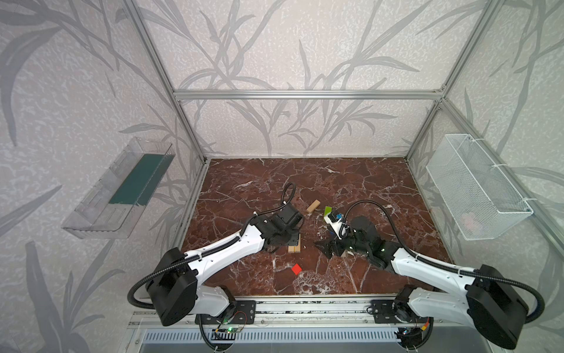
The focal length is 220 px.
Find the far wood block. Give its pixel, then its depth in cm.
(314, 204), 102.8 cm
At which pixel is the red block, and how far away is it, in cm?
(296, 269), 84.7 cm
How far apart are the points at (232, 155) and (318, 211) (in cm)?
62.1
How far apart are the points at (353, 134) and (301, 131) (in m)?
0.285
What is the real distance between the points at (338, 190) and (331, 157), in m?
0.233
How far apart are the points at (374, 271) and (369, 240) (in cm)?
29.3
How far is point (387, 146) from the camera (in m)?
1.236
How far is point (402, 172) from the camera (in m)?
1.183
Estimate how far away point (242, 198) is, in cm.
106.5
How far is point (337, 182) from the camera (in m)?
1.134
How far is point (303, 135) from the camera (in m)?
1.174
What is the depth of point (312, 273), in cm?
84.0
